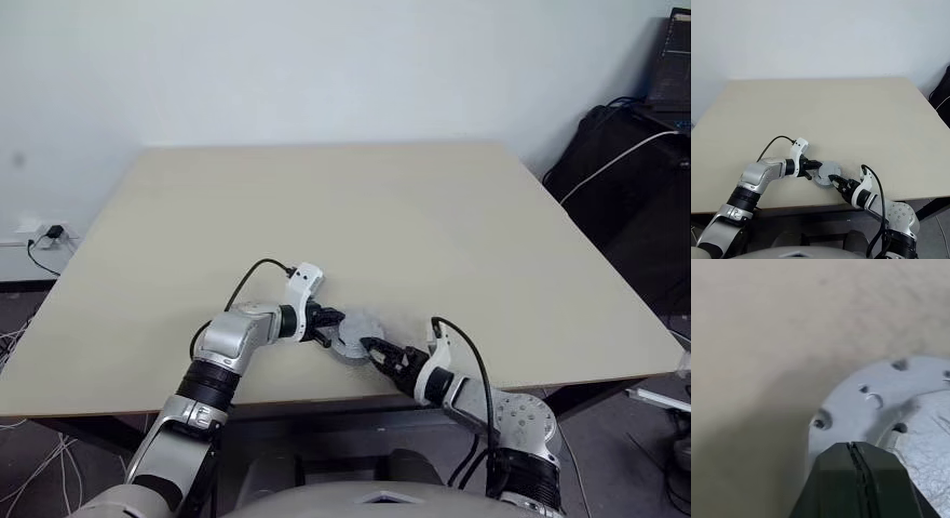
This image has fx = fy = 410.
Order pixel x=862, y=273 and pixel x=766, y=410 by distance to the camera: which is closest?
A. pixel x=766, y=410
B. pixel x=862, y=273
A.
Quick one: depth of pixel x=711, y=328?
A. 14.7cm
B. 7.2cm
A.
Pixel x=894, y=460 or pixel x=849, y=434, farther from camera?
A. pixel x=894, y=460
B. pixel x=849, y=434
B.
